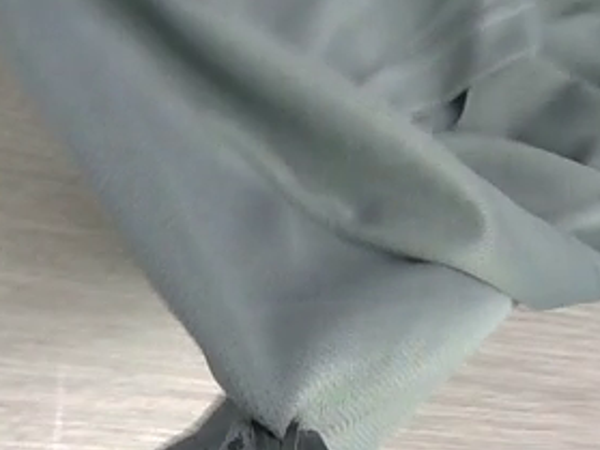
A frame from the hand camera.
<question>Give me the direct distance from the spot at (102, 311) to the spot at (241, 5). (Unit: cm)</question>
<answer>It's about 11.1 cm.</answer>
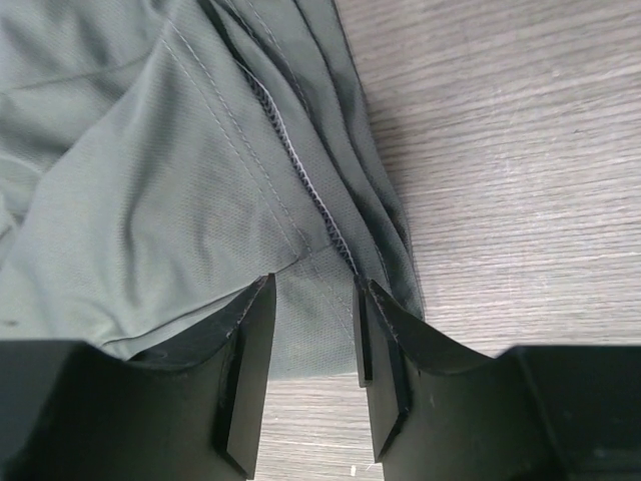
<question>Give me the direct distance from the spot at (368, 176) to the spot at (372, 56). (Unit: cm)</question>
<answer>It's about 4.4 cm.</answer>
